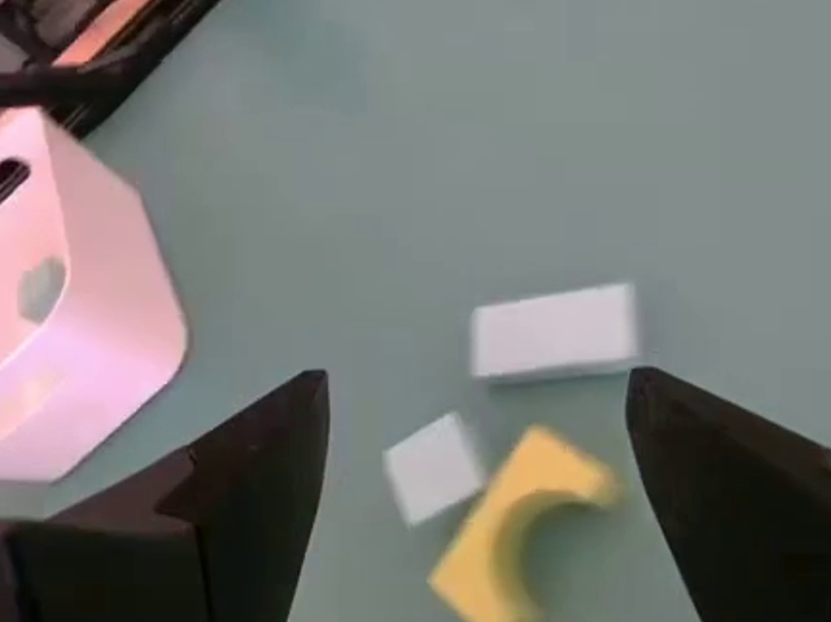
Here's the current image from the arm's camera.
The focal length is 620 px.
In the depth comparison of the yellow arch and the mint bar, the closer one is the yellow arch.
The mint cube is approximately 3.2 cm in width.
